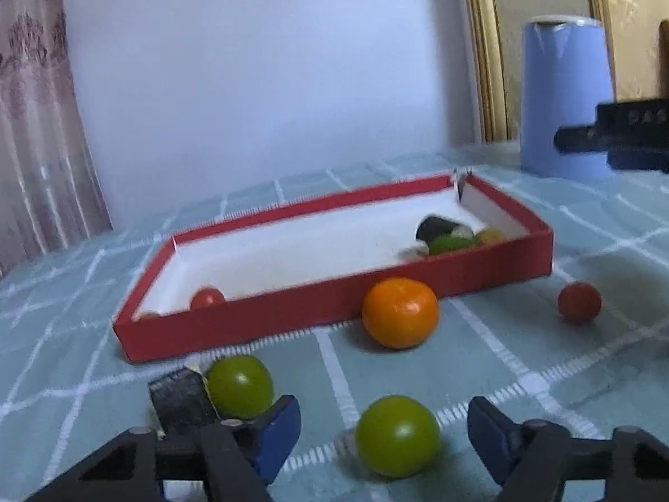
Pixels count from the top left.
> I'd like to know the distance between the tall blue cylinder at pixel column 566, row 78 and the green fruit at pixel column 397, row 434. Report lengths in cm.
approx. 51.0 cm
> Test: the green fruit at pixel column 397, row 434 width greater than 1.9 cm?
yes
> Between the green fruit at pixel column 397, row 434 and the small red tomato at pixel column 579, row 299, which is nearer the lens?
the green fruit
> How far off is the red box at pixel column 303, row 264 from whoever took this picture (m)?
approx. 0.356 m
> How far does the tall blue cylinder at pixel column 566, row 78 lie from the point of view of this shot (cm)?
approx. 45.5 cm
